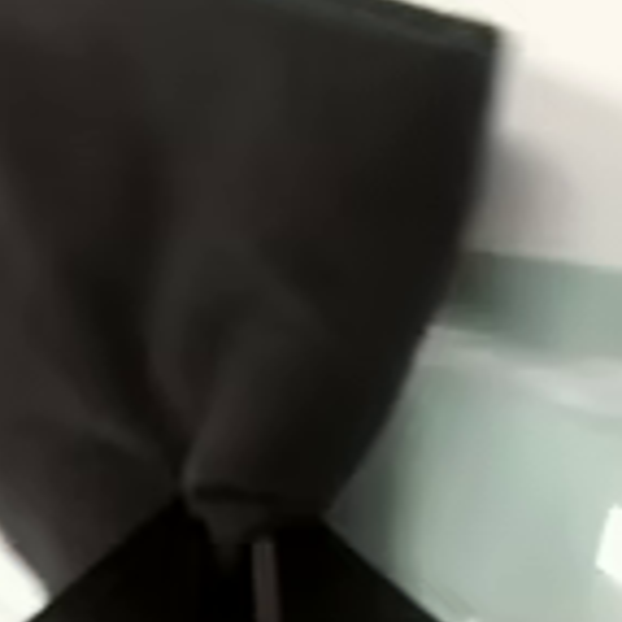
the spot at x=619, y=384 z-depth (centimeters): 15.5
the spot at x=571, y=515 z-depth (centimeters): 17.4
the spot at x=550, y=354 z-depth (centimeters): 16.6
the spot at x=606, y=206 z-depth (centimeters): 14.6
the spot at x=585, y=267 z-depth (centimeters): 15.4
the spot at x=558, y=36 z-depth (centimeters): 14.0
